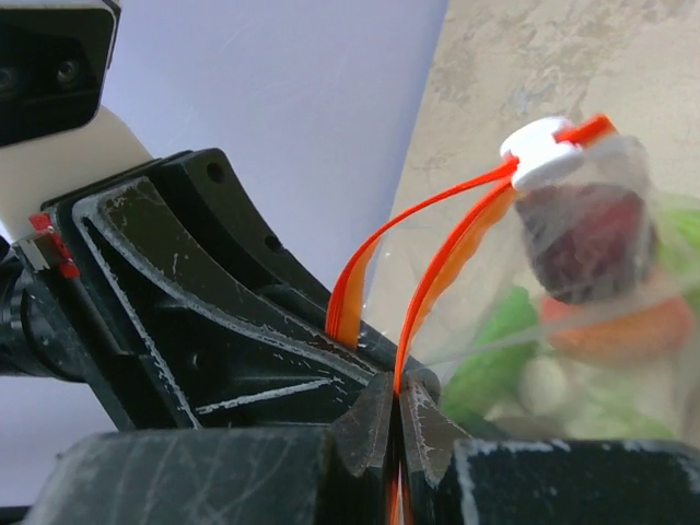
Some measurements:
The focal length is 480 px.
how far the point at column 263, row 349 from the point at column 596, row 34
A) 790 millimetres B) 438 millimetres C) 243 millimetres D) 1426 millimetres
B

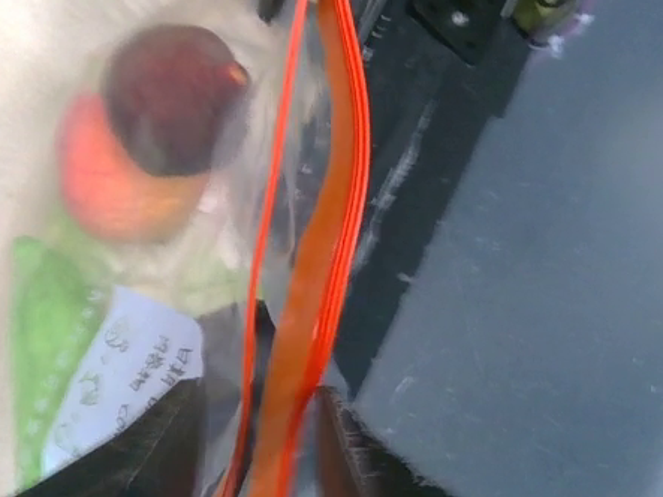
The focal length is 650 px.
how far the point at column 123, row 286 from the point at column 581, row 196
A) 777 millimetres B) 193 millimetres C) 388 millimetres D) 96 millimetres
C

